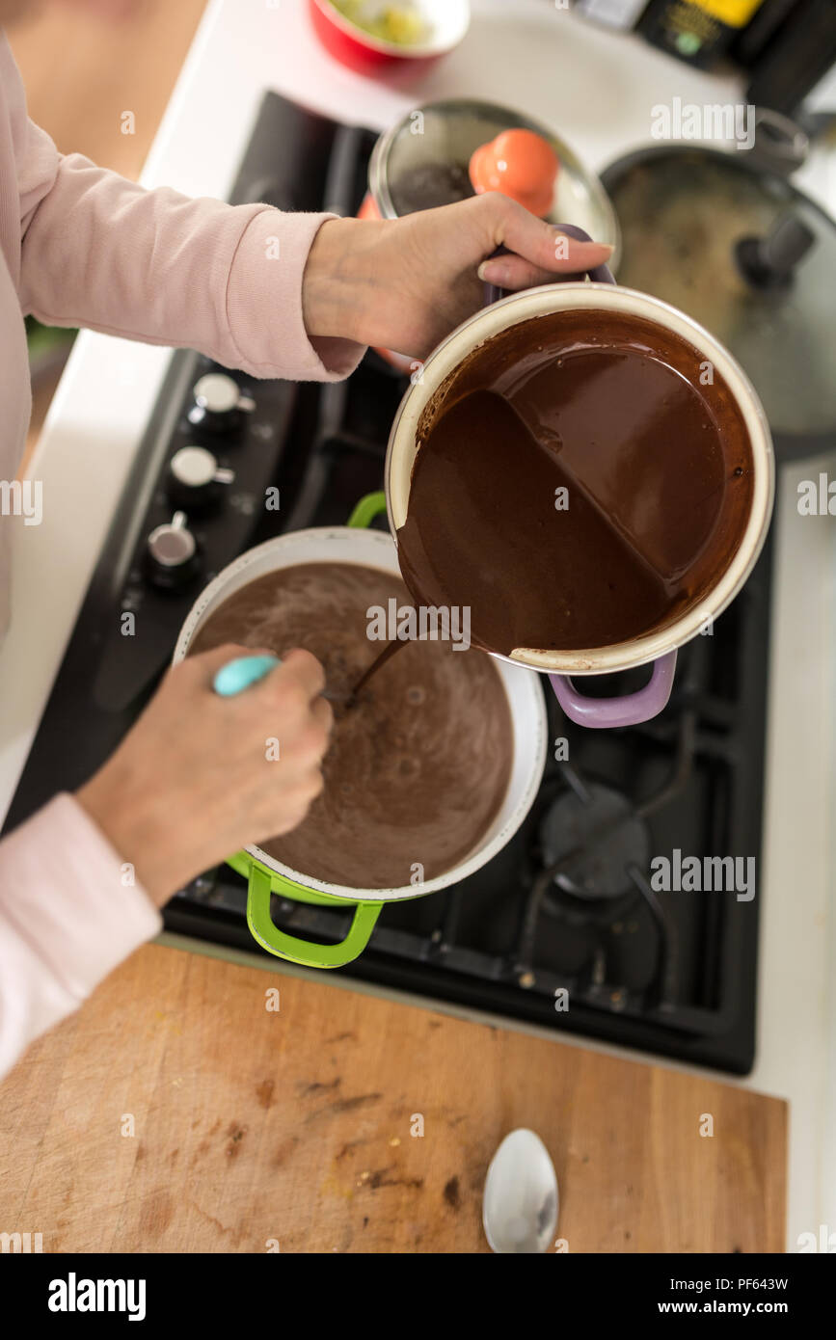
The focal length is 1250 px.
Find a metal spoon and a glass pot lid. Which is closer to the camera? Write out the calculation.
Metal spoon: pixel (520, 1195), depth ≈ 77.2 cm
Glass pot lid: pixel (446, 160), depth ≈ 91.2 cm
Compare the depths: 77.2 < 91.2
Closer to the camera: metal spoon
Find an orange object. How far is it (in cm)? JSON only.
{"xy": [518, 169], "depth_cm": 83.9}
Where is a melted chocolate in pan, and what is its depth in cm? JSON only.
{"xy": [605, 469], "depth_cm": 69.0}
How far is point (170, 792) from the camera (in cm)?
57.1
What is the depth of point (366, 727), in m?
0.796
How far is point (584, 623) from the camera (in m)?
0.682
